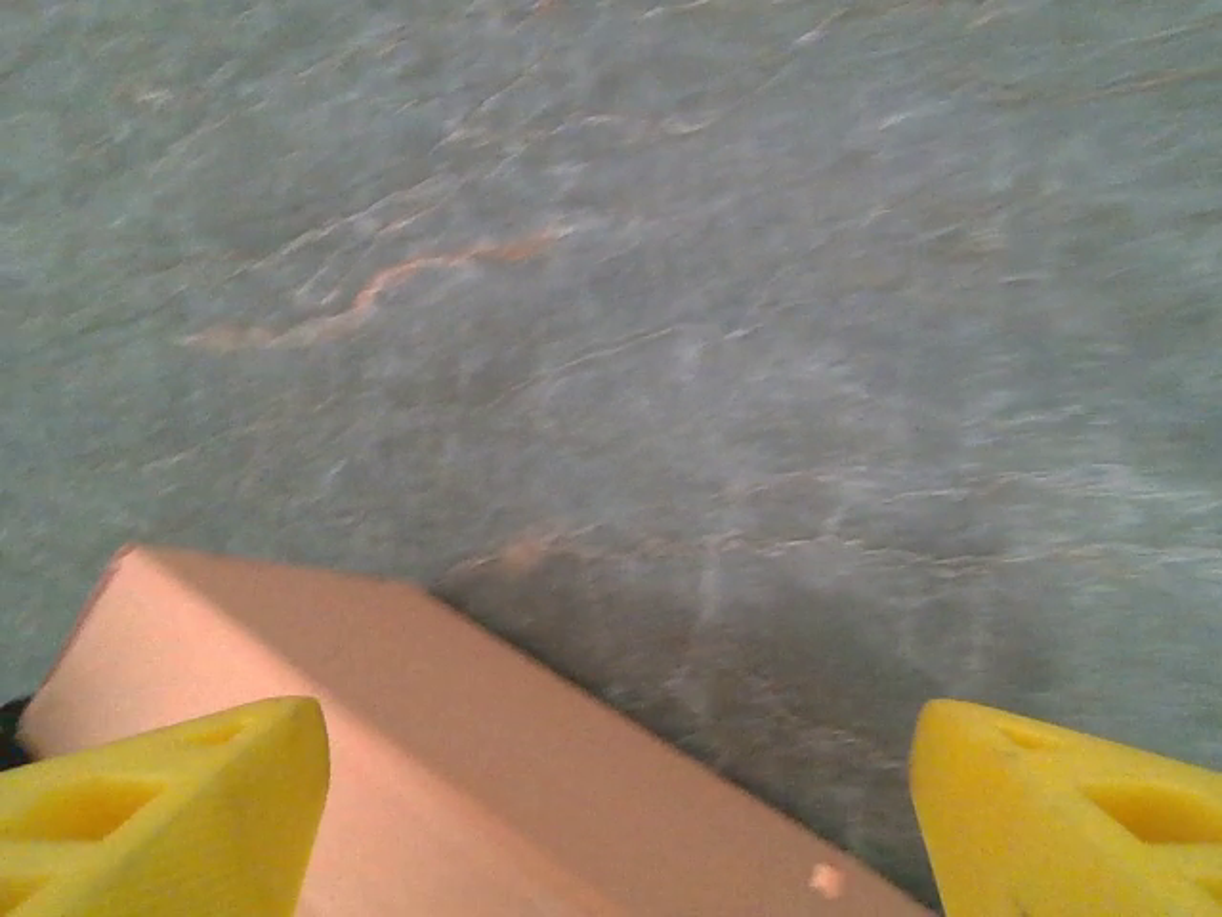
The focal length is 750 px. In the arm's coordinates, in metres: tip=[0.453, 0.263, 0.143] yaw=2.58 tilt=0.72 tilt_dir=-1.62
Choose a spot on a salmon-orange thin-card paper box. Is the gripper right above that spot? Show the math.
Salmon-orange thin-card paper box: at (499, 793)
Going straight down, the gripper lands at: (794, 648)
Offset right in the picture: about -0.034 m
Offset up in the picture: about -0.018 m
Picture right, in the arm's axes = (cos(yaw), sin(yaw)) = (cos(2.58), sin(2.58)) = (-0.846, 0.533)
Picture up, in the arm's axes = (-sin(yaw), cos(yaw)) = (-0.533, -0.846)
Move = offset right * picture right + offset up * picture up = -0.034 * (-0.846, 0.533) + (-0.018) * (-0.533, -0.846) = (0.038, -0.003) m
Goal = tip + move = (0.453, 0.263) + (0.038, -0.003) = (0.491, 0.260) m
Length of the move = sqrt(0.038^2 + (-0.003)^2) = 0.038 m
Lined up (within 0.02 m)? 0.038 >= 0.02, so no
